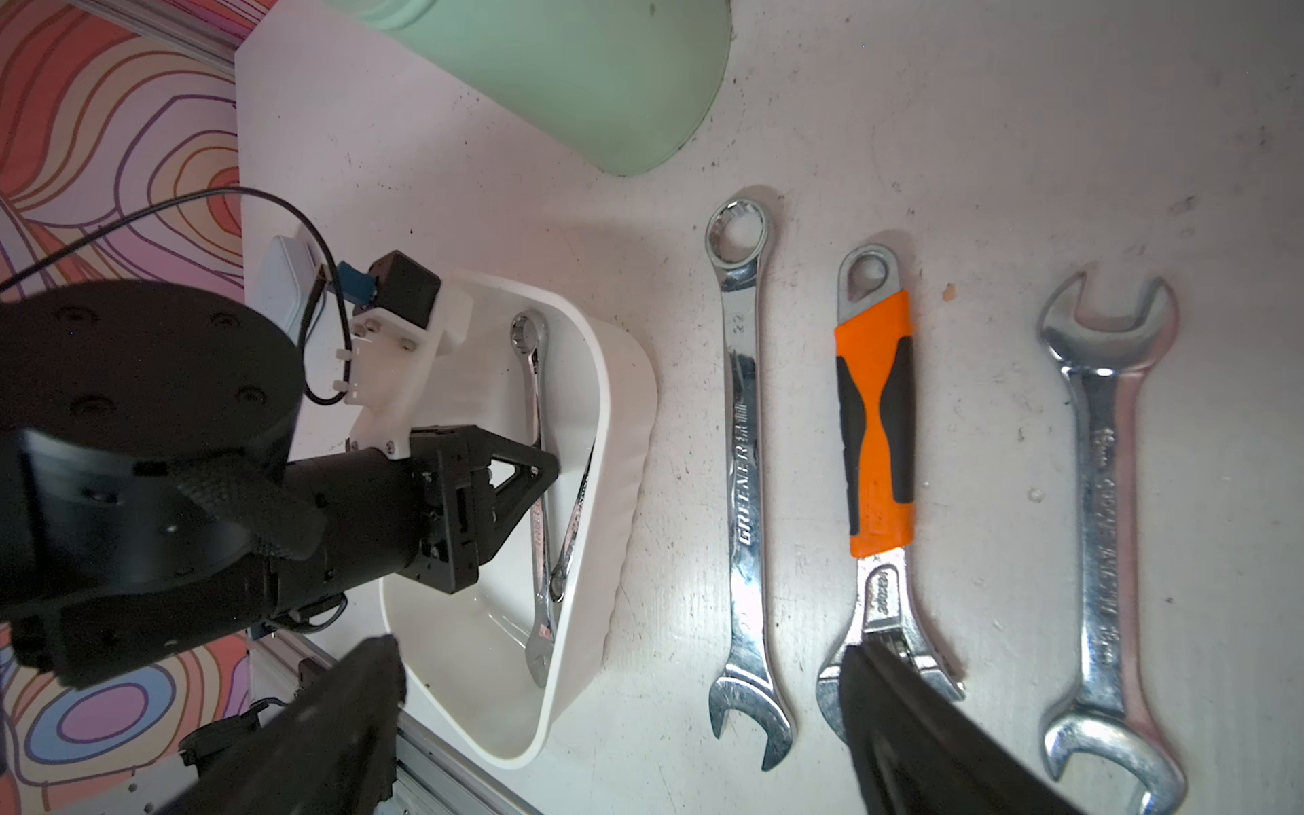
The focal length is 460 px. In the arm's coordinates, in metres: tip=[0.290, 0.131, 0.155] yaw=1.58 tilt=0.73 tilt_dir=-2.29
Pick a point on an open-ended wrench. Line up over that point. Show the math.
Open-ended wrench: at (744, 691)
Spot straight below the gripper: (808, 520)
Offset right in the picture ≈ -0.030 m
Offset up in the picture ≈ -0.086 m
Picture right, in the arm's axes = (cos(yaw), sin(yaw)) = (cos(1.58), sin(1.58)) = (-0.009, 1.000)
Picture up, in the arm's axes = (-sin(yaw), cos(yaw)) = (-1.000, -0.009)
Move = offset right * picture right + offset up * picture up = -0.030 * (-0.009, 1.000) + (-0.086) * (-1.000, -0.009) = (0.086, -0.029) m
New position = tip + move = (0.290, 0.131) + (0.086, -0.029) = (0.376, 0.102) m
Length of the move = sqrt(0.086^2 + (-0.029)^2) = 0.091 m
Lined up before moving (within 0.02 m)? 0.091 >= 0.02, so no
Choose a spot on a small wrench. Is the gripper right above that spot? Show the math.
Small wrench: at (527, 327)
Spot straight below the gripper: (808, 520)
Offset right in the picture ≈ -0.181 m
Offset up in the picture ≈ 0.100 m
Picture right, in the arm's axes = (cos(yaw), sin(yaw)) = (cos(1.58), sin(1.58)) = (-0.009, 1.000)
Picture up, in the arm's axes = (-sin(yaw), cos(yaw)) = (-1.000, -0.009)
Move = offset right * picture right + offset up * picture up = -0.181 * (-0.009, 1.000) + 0.100 * (-1.000, -0.009) = (-0.098, -0.182) m
New position = tip + move = (0.290, 0.131) + (-0.098, -0.182) = (0.192, -0.051) m
Length of the move = sqrt((-0.098)^2 + (-0.182)^2) = 0.207 m
Lined up (within 0.02 m)? 0.207 >= 0.02, so no
